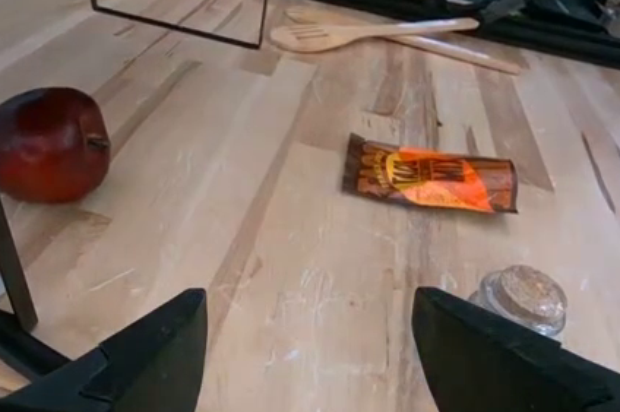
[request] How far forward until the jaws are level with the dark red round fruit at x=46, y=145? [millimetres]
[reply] Approx. 163 mm
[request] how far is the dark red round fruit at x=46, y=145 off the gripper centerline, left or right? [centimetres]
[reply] 12.7 cm left
